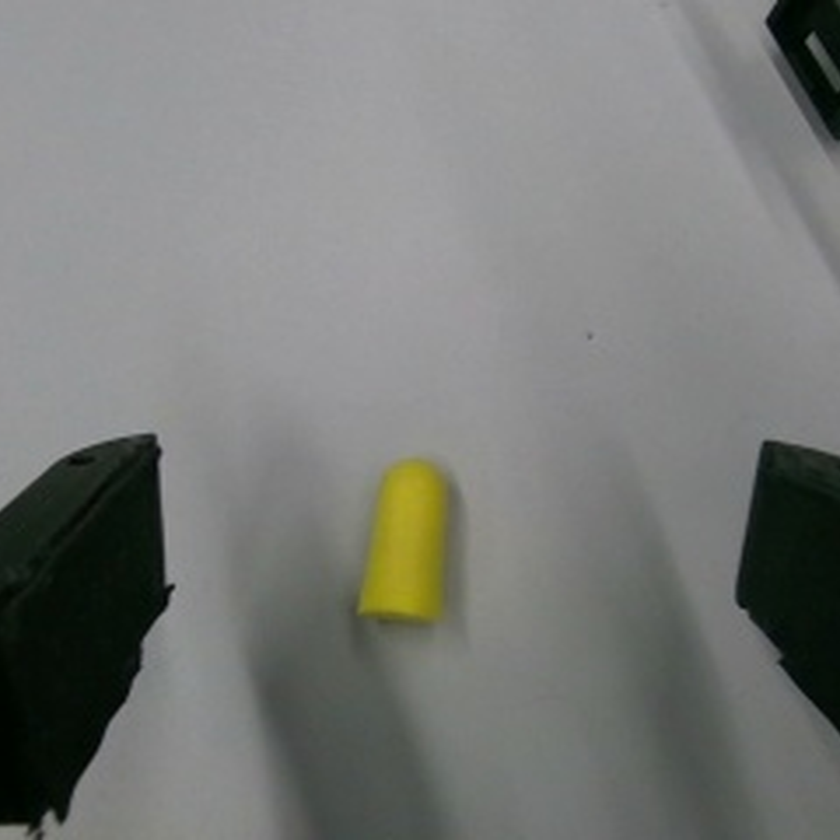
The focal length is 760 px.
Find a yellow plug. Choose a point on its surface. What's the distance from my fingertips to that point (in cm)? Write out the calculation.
Where the fingertips would meet: pixel (437, 464), depth ≈ 11.2 cm
Yellow plug: pixel (407, 540), depth ≈ 11.2 cm
Ahead = object depth − fingertip depth = 11.2 − 11.2 = 0.0 cm
Right of the fingertips ≈ -0.4 cm
Down from the fingertips ≈ 1.1 cm
Straight-line distance = √(ahead² + right² + down²) = √(0.0² + (-0.4)² + 1.1²) = 1.2 cm
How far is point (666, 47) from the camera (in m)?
0.146
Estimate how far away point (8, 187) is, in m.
0.152
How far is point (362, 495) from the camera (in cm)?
12.6
